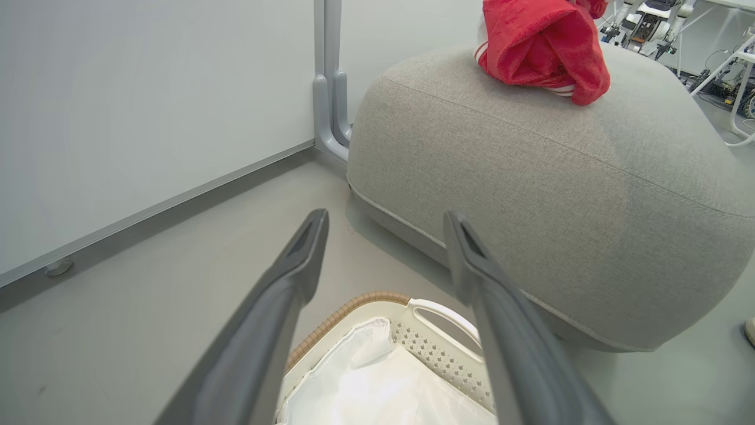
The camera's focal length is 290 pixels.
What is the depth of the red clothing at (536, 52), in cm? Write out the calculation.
Physical span: about 15.2 cm
Endpoints: (475, 52), (601, 52)
Apparent span = 601 - 475 = 126 px
Distance = focal length * physical span / apparent span = 290 * 15.2 / 126 = 35.0 cm
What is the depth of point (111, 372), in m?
0.331
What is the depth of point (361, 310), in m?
0.324
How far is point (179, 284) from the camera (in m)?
0.436
